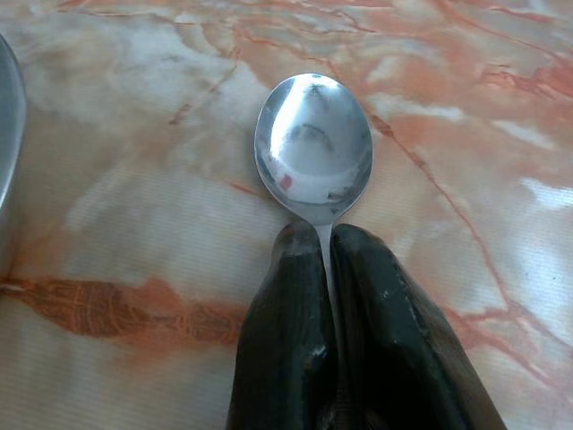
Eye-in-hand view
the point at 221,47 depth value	0.154 m
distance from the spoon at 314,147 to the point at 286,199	0.020 m
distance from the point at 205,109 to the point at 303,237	0.065 m
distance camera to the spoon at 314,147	0.120 m
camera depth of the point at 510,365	0.086 m
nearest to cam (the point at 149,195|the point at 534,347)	the point at 534,347
